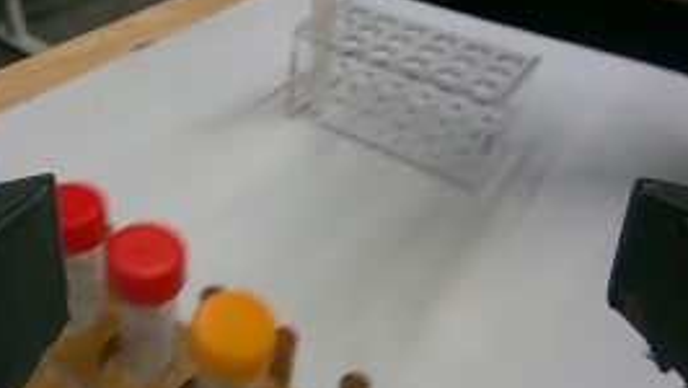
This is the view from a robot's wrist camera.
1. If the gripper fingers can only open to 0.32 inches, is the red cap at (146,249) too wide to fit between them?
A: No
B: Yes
B
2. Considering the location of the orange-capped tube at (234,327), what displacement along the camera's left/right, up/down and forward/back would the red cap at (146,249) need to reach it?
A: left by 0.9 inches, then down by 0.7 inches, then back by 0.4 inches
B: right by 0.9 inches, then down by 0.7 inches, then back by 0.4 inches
B
